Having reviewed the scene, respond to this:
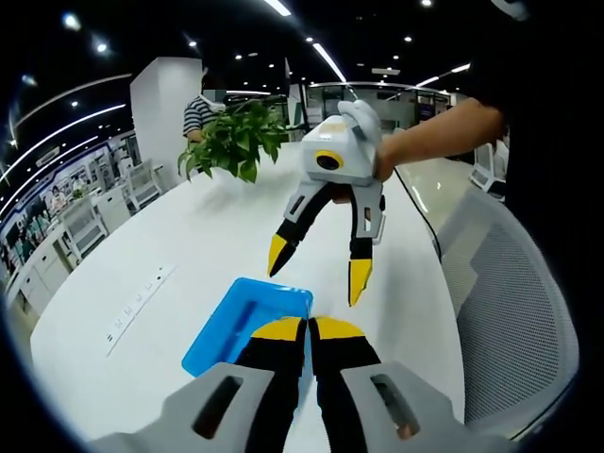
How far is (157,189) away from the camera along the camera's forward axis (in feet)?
7.024

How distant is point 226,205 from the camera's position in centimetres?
65.9

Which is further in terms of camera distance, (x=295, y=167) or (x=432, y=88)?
(x=432, y=88)

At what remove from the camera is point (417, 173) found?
3120mm

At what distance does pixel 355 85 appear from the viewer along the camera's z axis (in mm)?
4662

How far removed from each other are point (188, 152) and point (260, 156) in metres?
0.798

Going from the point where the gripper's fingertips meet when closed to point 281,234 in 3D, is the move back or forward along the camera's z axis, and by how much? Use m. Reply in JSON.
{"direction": "forward", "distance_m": 0.116}

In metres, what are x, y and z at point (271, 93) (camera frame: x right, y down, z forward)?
(-0.960, -3.668, 4.524)

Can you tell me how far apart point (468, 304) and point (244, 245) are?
1.576 ft

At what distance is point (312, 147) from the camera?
0.174 m

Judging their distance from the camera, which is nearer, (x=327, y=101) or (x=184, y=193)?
(x=184, y=193)

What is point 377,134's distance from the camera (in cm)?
16.4

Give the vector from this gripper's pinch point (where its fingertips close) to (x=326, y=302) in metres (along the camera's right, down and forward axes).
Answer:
(0.028, 0.060, 0.186)

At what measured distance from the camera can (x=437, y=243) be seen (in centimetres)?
38.5

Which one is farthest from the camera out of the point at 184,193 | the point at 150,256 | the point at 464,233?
the point at 184,193

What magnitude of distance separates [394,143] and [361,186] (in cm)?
9.2

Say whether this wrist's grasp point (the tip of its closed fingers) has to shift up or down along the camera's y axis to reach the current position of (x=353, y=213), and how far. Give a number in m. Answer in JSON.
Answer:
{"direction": "up", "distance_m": 0.074}

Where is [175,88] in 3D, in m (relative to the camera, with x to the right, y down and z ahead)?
(-2.086, -2.217, 2.059)

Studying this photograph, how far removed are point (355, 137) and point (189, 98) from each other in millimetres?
3615

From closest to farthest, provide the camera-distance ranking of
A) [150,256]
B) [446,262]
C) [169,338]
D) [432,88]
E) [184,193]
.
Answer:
[169,338]
[446,262]
[150,256]
[184,193]
[432,88]

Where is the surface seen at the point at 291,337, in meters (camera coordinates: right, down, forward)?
(-0.007, 0.051, 0.084)

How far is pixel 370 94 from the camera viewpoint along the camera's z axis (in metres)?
4.717

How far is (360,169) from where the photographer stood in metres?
0.180

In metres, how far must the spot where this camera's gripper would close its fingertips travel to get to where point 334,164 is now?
0.137

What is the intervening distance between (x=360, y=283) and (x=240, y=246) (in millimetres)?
334

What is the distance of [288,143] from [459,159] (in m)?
4.671

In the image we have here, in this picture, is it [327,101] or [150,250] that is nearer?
[150,250]
